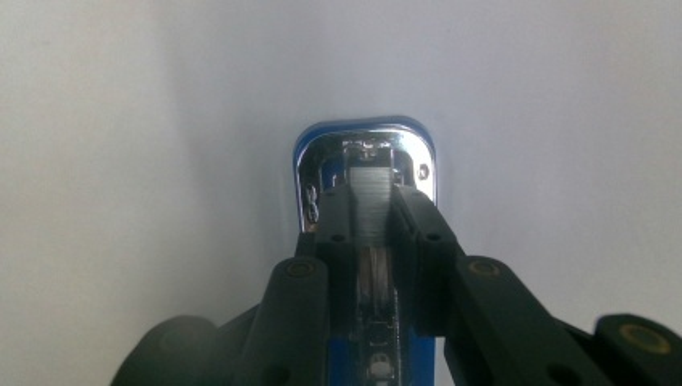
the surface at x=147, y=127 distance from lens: 5.9 in
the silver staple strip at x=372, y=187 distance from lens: 4.0 in
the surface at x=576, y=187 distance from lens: 5.9 in
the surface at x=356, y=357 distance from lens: 4.8 in
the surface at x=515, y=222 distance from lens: 6.0 in
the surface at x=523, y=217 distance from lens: 6.0 in
